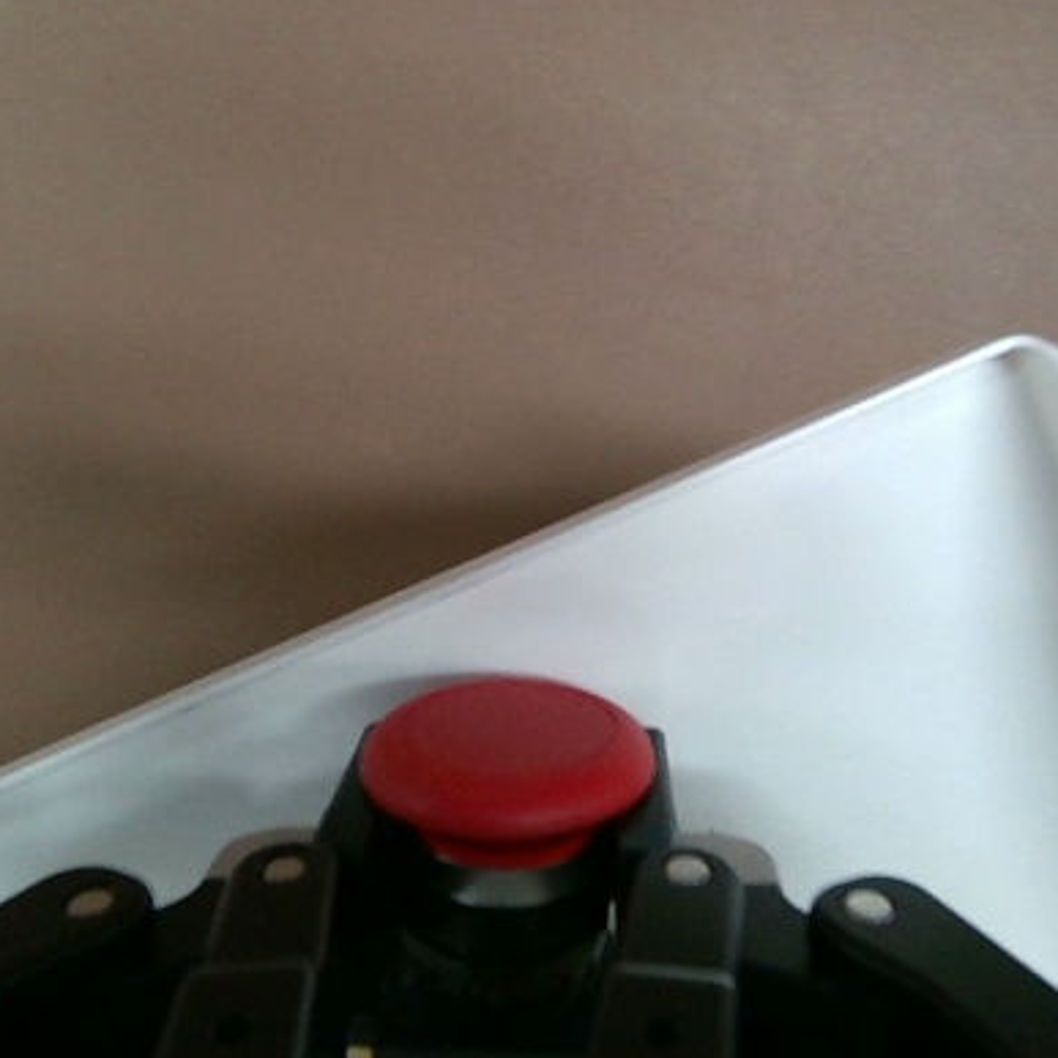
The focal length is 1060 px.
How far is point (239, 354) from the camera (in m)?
0.310
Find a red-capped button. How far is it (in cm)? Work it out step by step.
Pixel: (507, 772)
Opposite edges: (362, 773), (654, 773)
Size in pixels = 654 − 362 = 292 px
Real size ≈ 3.8 cm
Distance from the camera = focal length × real size / size in pixels = 1060 × 3.8 / 292 = 13.8 cm
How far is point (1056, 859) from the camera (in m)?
0.164
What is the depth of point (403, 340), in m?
0.310
